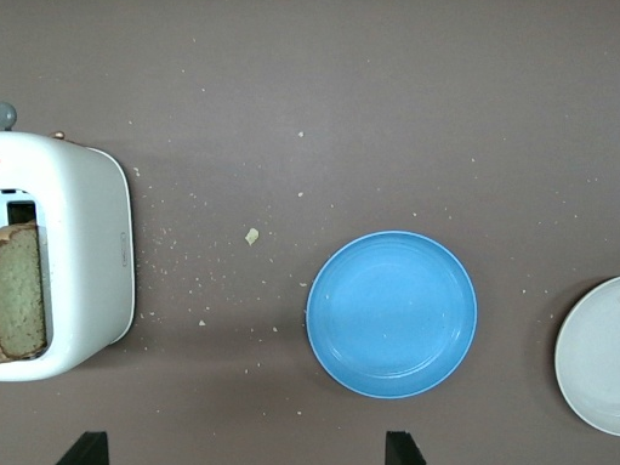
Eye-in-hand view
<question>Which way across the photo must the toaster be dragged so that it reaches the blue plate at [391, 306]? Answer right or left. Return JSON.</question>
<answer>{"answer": "right"}</answer>
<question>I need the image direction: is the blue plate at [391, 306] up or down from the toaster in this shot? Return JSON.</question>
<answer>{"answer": "down"}</answer>
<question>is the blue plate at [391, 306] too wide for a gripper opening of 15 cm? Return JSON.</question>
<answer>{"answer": true}</answer>
